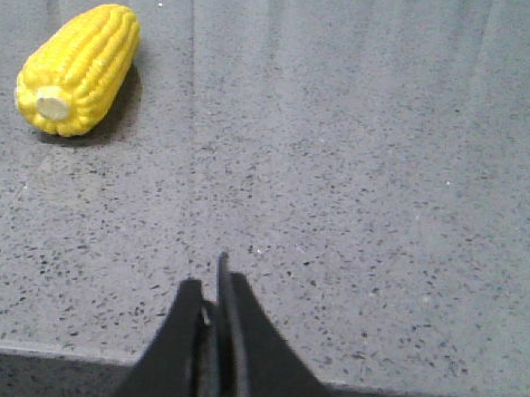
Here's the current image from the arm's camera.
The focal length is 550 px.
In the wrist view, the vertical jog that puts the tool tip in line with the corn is 1.9 centimetres up.
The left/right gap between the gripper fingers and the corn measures 7.0 centimetres left.
